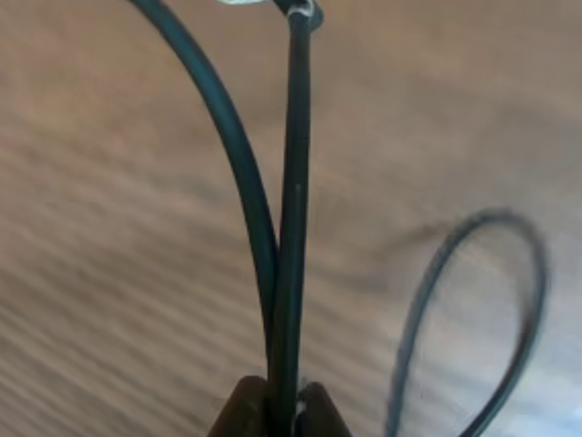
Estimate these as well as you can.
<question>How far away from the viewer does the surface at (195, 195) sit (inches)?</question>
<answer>The surface at (195, 195) appears at a camera distance of 9.7 inches.</answer>
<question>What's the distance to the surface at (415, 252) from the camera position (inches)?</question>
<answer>Relative to the camera, the surface at (415, 252) sits at a depth of 9.1 inches.</answer>
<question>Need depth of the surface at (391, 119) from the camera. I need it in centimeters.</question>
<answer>The distance from the camera to the surface at (391, 119) is 24.5 centimeters.</answer>
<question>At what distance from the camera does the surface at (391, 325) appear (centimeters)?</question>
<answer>The range from the camera to the surface at (391, 325) is 22.5 centimeters.</answer>
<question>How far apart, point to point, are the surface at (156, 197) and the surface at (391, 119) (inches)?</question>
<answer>The Euclidean distance from the surface at (156, 197) to the surface at (391, 119) measures 3.6 inches.</answer>
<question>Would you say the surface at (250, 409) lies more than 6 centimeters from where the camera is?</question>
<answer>yes</answer>
